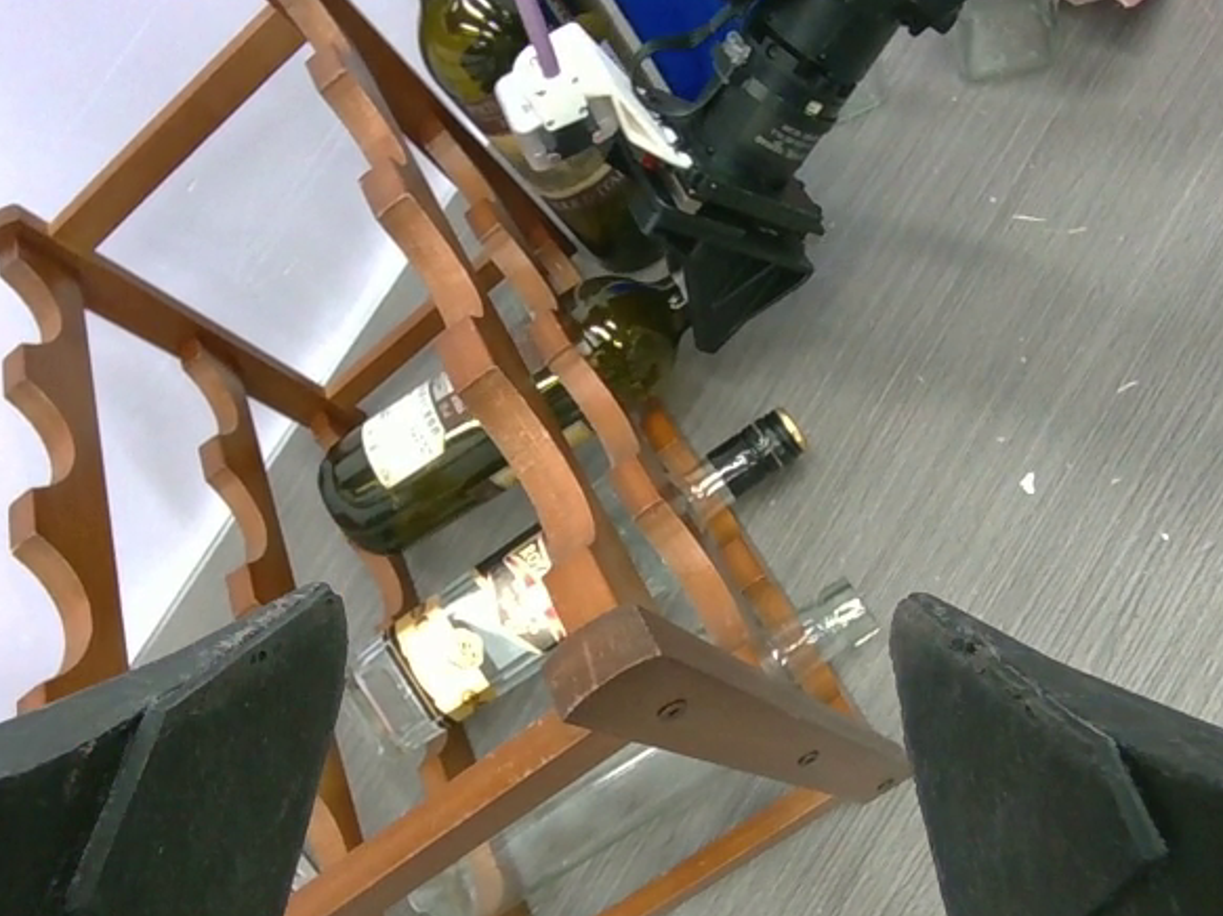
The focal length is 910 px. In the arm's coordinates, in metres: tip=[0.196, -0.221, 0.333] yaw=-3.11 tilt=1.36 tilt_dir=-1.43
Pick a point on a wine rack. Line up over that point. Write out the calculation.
Wine rack: pixel (633, 669)
Going straight down, the gripper lands at: (962, 816)
Gap right in the picture: about -0.025 m
Gap up in the picture: about 0.006 m
Picture right, in the arm's axes = (cos(yaw), sin(yaw)) = (cos(-3.11), sin(-3.11)) = (-1.000, -0.032)
Picture up, in the arm's axes = (-sin(yaw), cos(yaw)) = (0.032, -1.000)
Move = gap right * picture right + gap up * picture up = -0.025 * (-1.000, -0.032) + 0.006 * (0.032, -1.000) = (0.025, -0.005) m
New position = tip + move = (0.196, -0.221) + (0.025, -0.005) = (0.221, -0.226) m
Distance to move = sqrt(0.025^2 + (-0.005)^2) = 0.025 m
Lined up before the move (within 0.02 m)? 0.025 >= 0.02, so no
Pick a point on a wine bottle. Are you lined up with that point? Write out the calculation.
Wine bottle: pixel (417, 467)
Going straight down, the gripper lands at: (962, 816)
Gap right in the picture: about -0.235 m
Gap up in the picture: about 0.183 m
Picture right, in the arm's axes = (cos(yaw), sin(yaw)) = (cos(-3.11), sin(-3.11)) = (-1.000, -0.032)
Picture up, in the arm's axes = (-sin(yaw), cos(yaw)) = (0.032, -1.000)
Move = gap right * picture right + gap up * picture up = -0.235 * (-1.000, -0.032) + 0.183 * (0.032, -1.000) = (0.241, -0.175) m
New position = tip + move = (0.196, -0.221) + (0.241, -0.175) = (0.437, -0.396) m
Distance to move = sqrt(0.241^2 + (-0.175)^2) = 0.298 m
Lined up (within 0.02 m)? 0.298 >= 0.02, so no
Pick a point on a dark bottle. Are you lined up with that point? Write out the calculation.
Dark bottle: pixel (471, 28)
Going straight down, the gripper lands at: (962, 816)
Gap right in the picture: about -0.141 m
Gap up in the picture: about 0.361 m
Picture right, in the arm's axes = (cos(yaw), sin(yaw)) = (cos(-3.11), sin(-3.11)) = (-1.000, -0.032)
Picture up, in the arm's axes = (-sin(yaw), cos(yaw)) = (0.032, -1.000)
Move = gap right * picture right + gap up * picture up = -0.141 * (-1.000, -0.032) + 0.361 * (0.032, -1.000) = (0.153, -0.356) m
New position = tip + move = (0.196, -0.221) + (0.153, -0.356) = (0.349, -0.577) m
Distance to move = sqrt(0.153^2 + (-0.356)^2) = 0.387 m
Lined up (within 0.02 m)? 0.387 >= 0.02, so no
